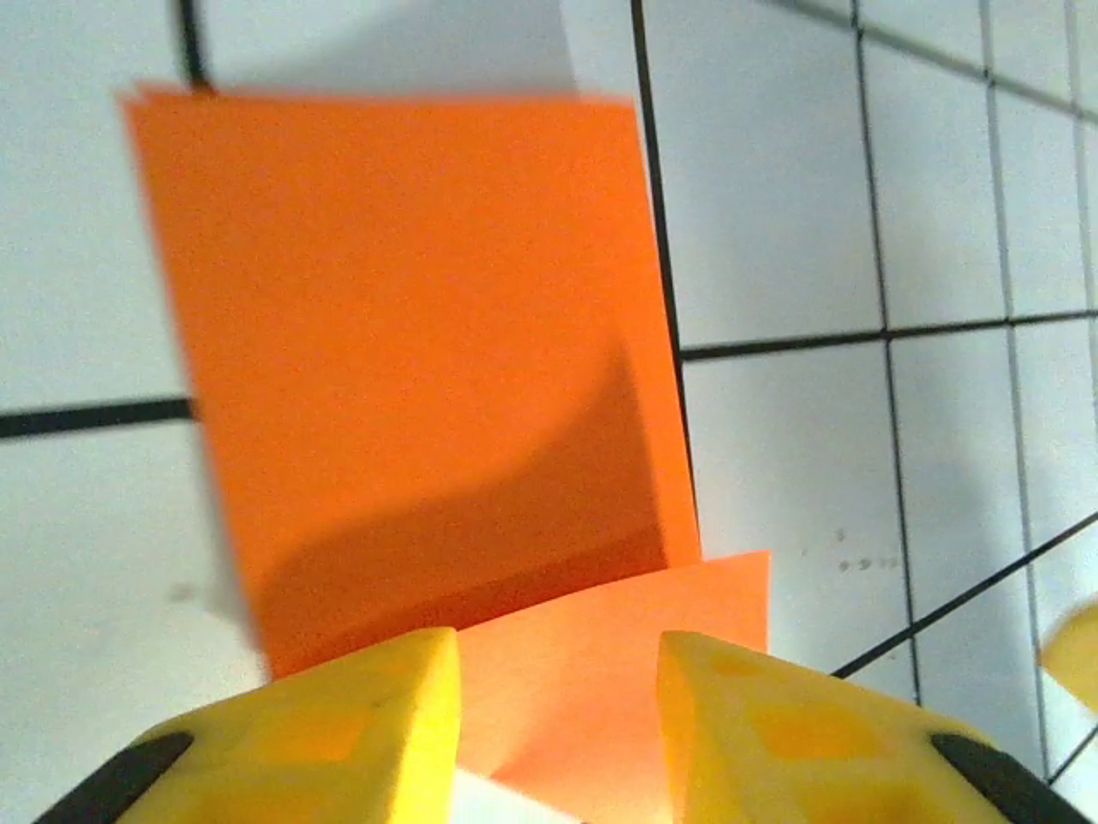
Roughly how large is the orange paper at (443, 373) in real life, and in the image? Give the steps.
Real span ≈ 10.0 cm
Endpoints: (376, 99), (502, 613)
Span in pixels = √((502 - 376)² + (613 - 99)²) = 529 px
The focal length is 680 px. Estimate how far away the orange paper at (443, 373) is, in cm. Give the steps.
Depth = focal length · real span / span in pixels = 680 · 10.0 / 529 = 12.9 cm
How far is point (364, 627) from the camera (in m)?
0.119
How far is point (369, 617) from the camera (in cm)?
11.9
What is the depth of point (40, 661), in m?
0.093
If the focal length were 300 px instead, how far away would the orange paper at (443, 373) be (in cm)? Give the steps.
Depth = focal length · real span / span in pixels = 300 · 10.0 / 529 = 5.7 cm
